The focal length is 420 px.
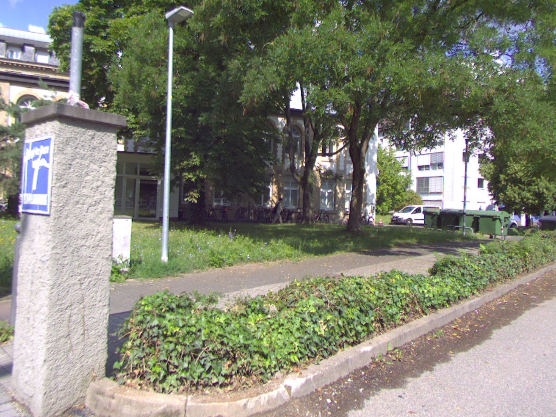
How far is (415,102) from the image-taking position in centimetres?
888

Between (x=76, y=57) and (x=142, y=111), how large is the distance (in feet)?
32.8

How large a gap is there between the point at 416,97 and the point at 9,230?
12541mm

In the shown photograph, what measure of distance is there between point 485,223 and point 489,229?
1.21ft

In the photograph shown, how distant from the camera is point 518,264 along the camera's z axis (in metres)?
8.92

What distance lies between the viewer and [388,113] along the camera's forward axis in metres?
13.6

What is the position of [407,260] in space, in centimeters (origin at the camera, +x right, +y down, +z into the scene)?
(306, 118, 1028)

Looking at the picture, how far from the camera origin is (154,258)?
775 cm

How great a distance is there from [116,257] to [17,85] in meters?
21.4

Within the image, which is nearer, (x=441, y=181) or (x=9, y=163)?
(x=9, y=163)

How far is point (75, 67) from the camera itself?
2838mm

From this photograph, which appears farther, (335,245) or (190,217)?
(190,217)

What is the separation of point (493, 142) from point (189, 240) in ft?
32.4

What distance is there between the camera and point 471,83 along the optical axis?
8.19 m

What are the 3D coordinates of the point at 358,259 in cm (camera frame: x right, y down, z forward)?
(185, 114, 1004)

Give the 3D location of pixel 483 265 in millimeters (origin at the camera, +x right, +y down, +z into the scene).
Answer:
(3462, 916, 7426)

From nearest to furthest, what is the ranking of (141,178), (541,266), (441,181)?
1. (541,266)
2. (141,178)
3. (441,181)

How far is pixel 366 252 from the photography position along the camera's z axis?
38.5ft

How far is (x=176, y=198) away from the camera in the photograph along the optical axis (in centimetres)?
2439

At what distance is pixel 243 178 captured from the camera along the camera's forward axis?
14.2m

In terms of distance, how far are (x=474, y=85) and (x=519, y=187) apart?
3392 cm

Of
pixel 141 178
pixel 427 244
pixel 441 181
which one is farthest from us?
pixel 441 181

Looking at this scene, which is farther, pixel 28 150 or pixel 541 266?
pixel 28 150
